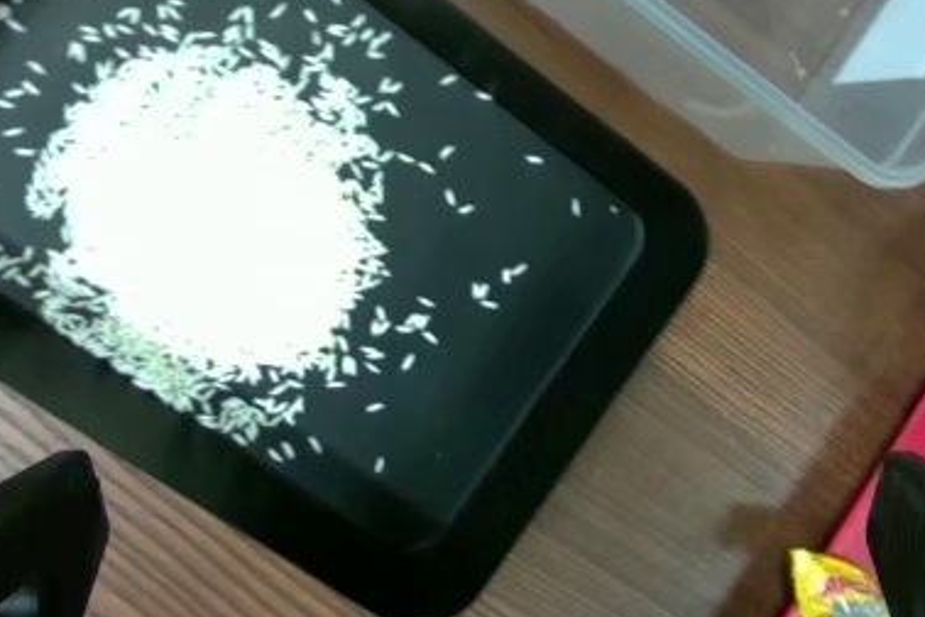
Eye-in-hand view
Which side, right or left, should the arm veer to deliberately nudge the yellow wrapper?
Right
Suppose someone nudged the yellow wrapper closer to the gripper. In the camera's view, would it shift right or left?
Left
